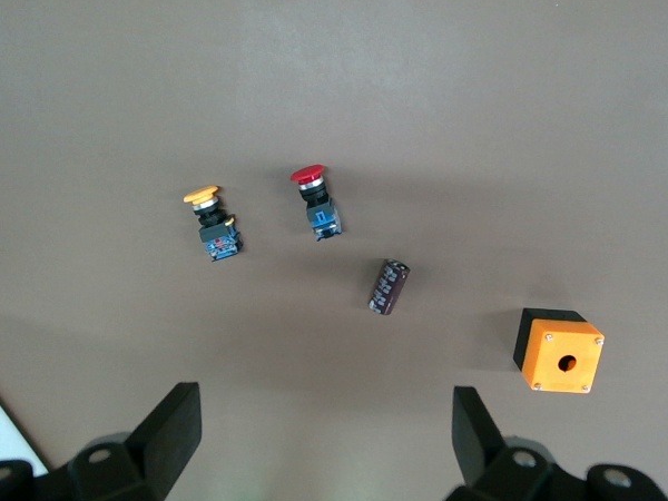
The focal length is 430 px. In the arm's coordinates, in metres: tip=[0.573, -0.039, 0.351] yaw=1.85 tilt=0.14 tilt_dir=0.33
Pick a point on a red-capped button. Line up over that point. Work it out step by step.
Red-capped button: pixel (307, 174)
Where the gripper would land: (344, 214)
Offset right in the picture ≈ -0.037 m
Offset up in the picture ≈ 0.051 m
Picture right, in the arm's axes = (cos(yaw), sin(yaw)) = (cos(1.85), sin(1.85)) = (-0.276, 0.961)
Picture up, in the arm's axes = (-sin(yaw), cos(yaw)) = (-0.961, -0.276)
Move = offset right × picture right + offset up × picture up = -0.037 × (-0.276, 0.961) + 0.051 × (-0.961, -0.276) = (-0.039, -0.050) m
New position = tip + move = (0.573, -0.039) + (-0.039, -0.050) = (0.534, -0.089) m
Distance to move = √((-0.039)² + (-0.050)²) = 0.063 m
Lined up already (within 0.02 m)? 0.063 ≥ 0.02, so no
